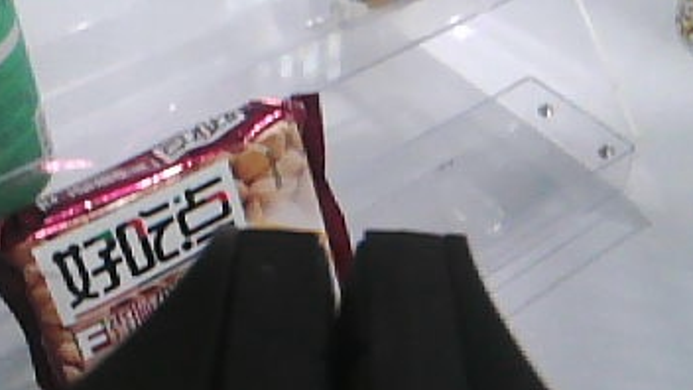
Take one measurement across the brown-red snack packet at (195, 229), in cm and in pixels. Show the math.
Actual span ≈ 13.4 cm
Opposite edges: (9, 305), (324, 177)
Apparent span = √((324 − 9)² + (305 − 177)²) = 340 px
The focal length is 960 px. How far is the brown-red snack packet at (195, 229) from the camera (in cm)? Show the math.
Depth = focal length × actual span ÷ apparent span = 960 × 13.4 ÷ 340 = 37.8 cm
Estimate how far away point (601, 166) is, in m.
0.545
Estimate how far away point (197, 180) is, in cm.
37.3
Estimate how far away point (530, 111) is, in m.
0.588
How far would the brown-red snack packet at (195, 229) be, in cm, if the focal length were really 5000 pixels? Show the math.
Depth = focal length × actual span ÷ apparent span = 5000 × 13.4 ÷ 340 = 197.1 cm
